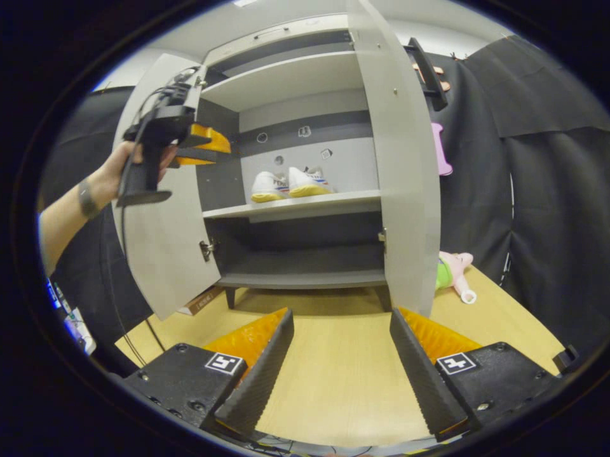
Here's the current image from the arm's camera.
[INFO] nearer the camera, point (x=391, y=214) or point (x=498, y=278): Point (x=391, y=214)
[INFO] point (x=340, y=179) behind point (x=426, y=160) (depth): 534 millimeters
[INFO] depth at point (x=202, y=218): 521 millimeters
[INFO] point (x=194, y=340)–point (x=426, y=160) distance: 642 millimeters
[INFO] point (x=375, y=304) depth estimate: 486 millimeters
